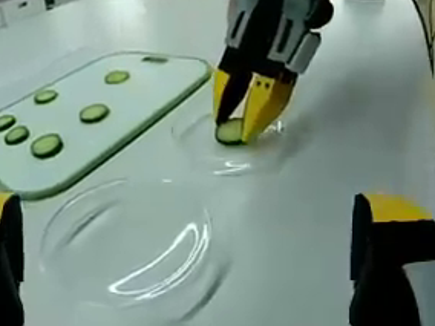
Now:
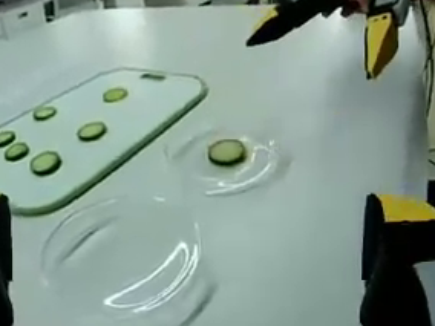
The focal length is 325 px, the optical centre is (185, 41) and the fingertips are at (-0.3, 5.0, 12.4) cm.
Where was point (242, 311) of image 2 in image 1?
[255, 296]
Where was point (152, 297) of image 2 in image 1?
[158, 283]
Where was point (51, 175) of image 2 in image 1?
[52, 157]
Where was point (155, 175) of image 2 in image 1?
[160, 156]
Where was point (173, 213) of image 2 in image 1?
[180, 194]
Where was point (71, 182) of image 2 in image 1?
[73, 165]
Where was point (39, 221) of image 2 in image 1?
[39, 205]
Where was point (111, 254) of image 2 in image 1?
[115, 238]
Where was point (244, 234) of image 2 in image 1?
[255, 216]
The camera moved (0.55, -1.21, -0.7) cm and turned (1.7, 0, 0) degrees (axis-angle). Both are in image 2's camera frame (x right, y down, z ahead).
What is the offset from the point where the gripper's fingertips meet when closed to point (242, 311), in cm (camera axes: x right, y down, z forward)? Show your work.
Match in image 1: (255, 296)
Lens distortion: too large to triangulate
Depth ≈ 13.0 cm
Right of the camera ≈ 3.2 cm
Down from the camera ≈ 14.8 cm
Offset = (right, down, depth) - fingertips = (3.2, 14.8, 13.0) - (-0.3, 5.0, 12.4) = (3.5, 9.8, 0.6) cm
Would the fingertips close on that exact spot? no
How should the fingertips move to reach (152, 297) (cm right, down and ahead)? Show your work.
Match in image 1: (158, 283)
Lens distortion: too large to triangulate
Depth ≈ 14.8 cm
Right of the camera ≈ -2.0 cm
Down from the camera ≈ 15.3 cm
Offset = (right, down, depth) - fingertips = (-2.0, 15.3, 14.8) - (-0.3, 5.0, 12.4) = (-1.7, 10.3, 2.4) cm
Would the fingertips close on that exact spot? no
